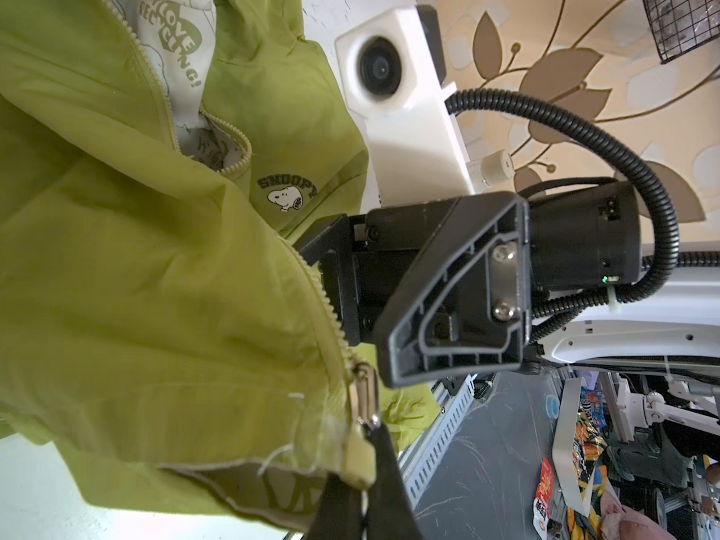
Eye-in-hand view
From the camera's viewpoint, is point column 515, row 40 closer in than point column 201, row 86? No.
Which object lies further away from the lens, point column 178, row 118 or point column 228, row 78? Point column 228, row 78.
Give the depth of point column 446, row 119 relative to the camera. Roughly 13.9 cm.
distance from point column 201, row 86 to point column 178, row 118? Roughly 3.1 cm.
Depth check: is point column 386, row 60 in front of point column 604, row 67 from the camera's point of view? Yes.
